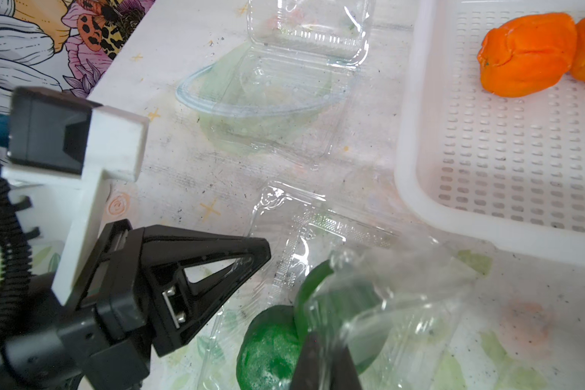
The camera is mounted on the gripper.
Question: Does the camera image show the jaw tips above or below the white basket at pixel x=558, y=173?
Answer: In the camera image, the jaw tips are below the white basket at pixel x=558, y=173.

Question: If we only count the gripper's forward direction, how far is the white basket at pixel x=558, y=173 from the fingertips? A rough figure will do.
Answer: The white basket at pixel x=558, y=173 is 17 cm ahead.

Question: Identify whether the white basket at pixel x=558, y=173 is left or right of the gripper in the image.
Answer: Easy: right.

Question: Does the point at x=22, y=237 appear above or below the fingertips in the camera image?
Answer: In the camera image, the point at x=22, y=237 is above the fingertips.

